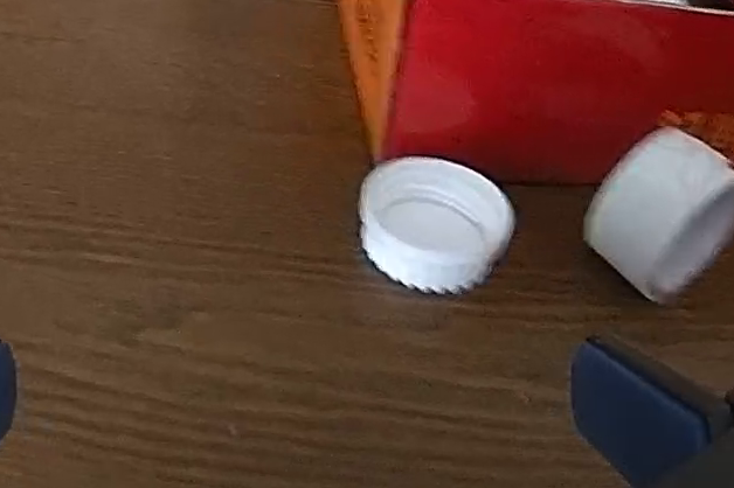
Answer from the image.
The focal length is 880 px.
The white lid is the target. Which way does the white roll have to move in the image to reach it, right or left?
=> left
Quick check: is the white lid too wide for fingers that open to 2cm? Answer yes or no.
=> yes
